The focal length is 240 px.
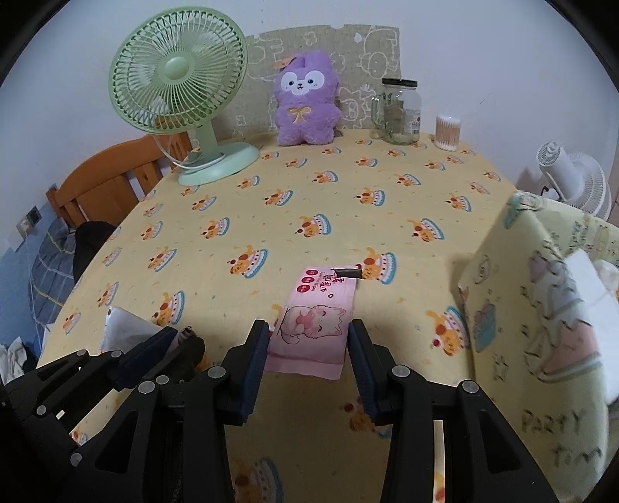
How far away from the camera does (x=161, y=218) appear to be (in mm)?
311

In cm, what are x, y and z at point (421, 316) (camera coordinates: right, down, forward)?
(8.4, 3.7, 15.9)

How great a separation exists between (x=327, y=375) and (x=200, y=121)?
0.383 metres

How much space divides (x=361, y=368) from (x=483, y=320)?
9.2 centimetres

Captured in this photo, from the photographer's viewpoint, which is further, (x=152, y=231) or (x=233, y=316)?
(x=152, y=231)

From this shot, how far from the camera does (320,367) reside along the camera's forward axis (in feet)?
0.353

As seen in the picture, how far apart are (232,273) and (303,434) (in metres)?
0.151

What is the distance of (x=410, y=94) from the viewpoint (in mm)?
336

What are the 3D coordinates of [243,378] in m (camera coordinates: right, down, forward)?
(-0.022, 0.039, 0.075)

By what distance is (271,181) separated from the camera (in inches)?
13.28

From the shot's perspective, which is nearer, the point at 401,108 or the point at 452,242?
the point at 452,242

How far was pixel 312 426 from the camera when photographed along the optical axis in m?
0.118

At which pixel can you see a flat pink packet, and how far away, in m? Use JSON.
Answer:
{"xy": [317, 325], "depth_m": 0.121}

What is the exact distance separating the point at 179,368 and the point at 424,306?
16.9cm

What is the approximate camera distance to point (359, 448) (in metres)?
0.105

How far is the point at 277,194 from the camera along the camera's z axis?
1.001ft

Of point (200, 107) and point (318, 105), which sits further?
point (318, 105)

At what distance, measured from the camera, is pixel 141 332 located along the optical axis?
134mm
